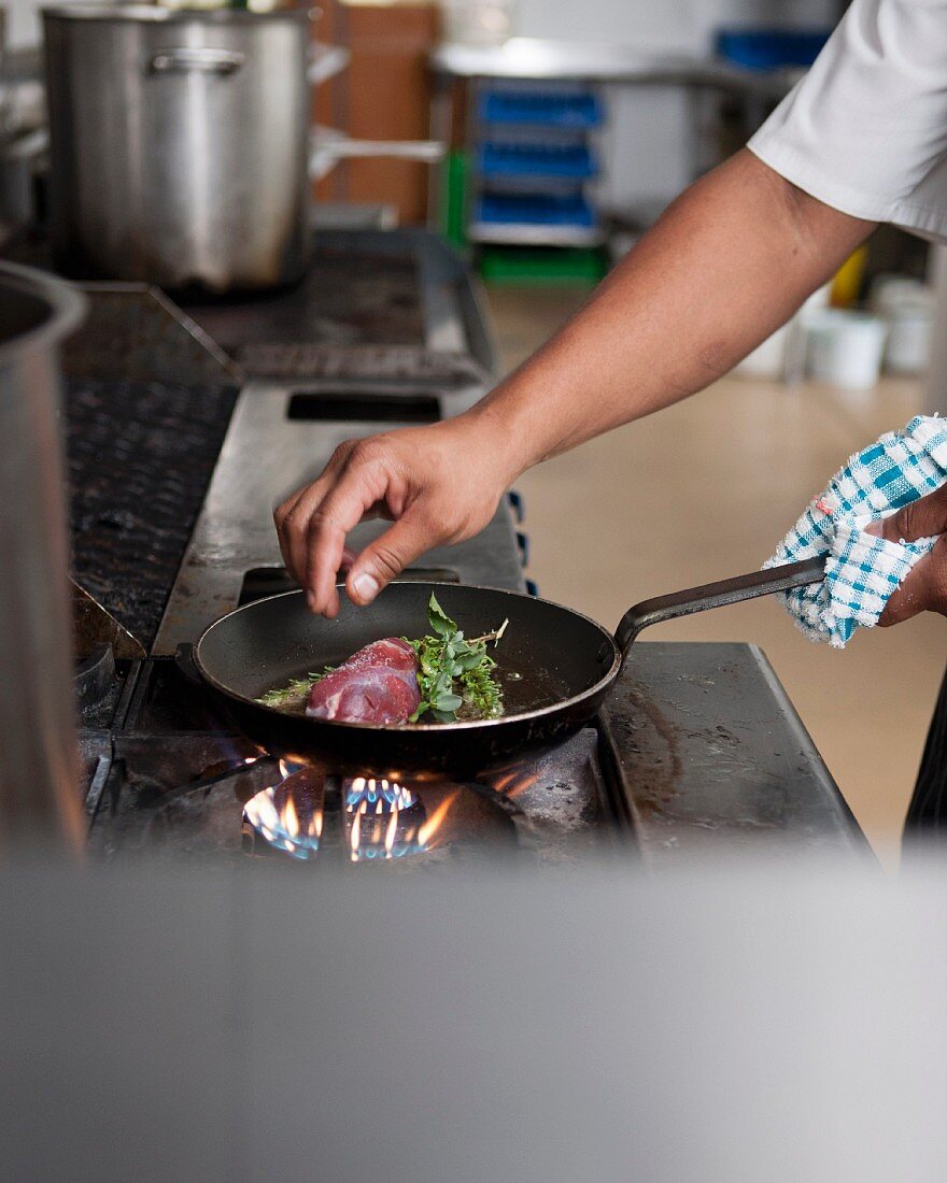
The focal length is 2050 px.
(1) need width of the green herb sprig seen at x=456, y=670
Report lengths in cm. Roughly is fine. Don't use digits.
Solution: five centimetres
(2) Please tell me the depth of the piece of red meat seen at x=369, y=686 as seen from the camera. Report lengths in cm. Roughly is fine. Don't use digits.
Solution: one hundred thirty-two centimetres
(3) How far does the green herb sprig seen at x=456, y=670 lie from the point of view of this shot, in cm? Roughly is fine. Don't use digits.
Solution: one hundred thirty-eight centimetres
